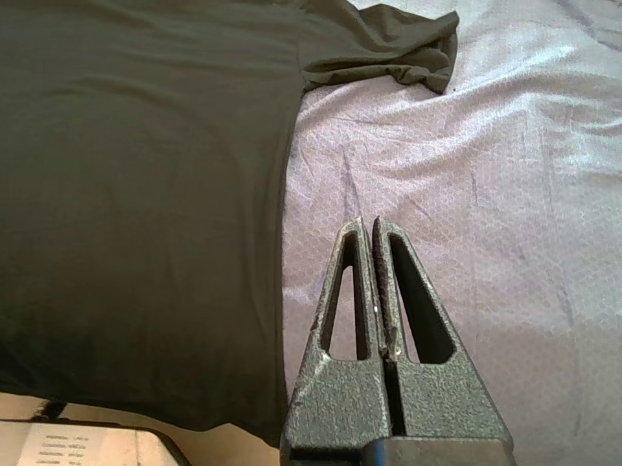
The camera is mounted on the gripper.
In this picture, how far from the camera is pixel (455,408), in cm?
7.1 cm
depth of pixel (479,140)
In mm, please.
429 mm
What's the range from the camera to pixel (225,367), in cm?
35.2 cm
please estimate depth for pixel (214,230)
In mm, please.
368 mm
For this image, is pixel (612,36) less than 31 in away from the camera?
Yes
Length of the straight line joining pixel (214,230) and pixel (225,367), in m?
0.117 m
